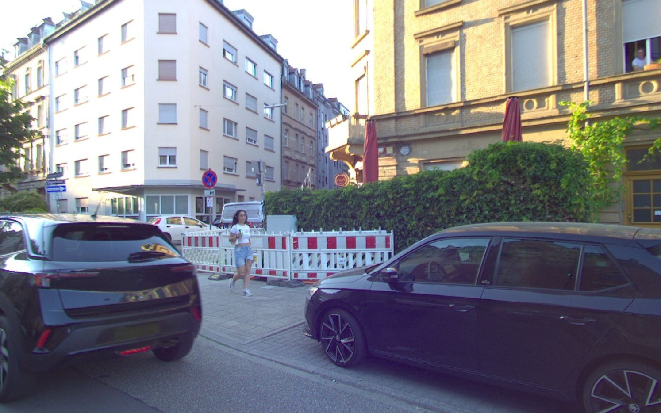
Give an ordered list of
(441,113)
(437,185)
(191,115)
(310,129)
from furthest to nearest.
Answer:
1. (310,129)
2. (191,115)
3. (441,113)
4. (437,185)

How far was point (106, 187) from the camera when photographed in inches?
1194

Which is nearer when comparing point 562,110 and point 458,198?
point 458,198

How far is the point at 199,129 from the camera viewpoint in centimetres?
2922

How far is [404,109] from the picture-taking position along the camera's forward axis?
16797mm

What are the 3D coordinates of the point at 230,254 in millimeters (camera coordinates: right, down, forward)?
(-1909, 888, 8251)

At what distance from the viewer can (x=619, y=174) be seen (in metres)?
12.5

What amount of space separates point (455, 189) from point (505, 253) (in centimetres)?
482

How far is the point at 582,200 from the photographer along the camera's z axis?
23.7 feet

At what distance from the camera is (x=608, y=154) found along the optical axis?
1305cm

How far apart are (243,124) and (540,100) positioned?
83.6 feet

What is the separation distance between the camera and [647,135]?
41.3 feet

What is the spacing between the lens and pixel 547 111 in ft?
45.8

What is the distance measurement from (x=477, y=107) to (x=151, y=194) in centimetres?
2068

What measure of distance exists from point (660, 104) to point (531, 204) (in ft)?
24.5

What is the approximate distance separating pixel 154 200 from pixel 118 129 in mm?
6080

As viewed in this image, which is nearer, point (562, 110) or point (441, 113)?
point (562, 110)

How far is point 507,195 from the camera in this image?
7.92m

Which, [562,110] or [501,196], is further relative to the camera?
[562,110]

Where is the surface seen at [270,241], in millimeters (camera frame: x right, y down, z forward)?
(-1287, 736, 9399)

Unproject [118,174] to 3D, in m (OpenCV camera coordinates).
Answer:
(-14.60, -2.14, 29.40)

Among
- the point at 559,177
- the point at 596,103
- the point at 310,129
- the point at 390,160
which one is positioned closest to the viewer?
the point at 559,177

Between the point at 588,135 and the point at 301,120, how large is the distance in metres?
39.1
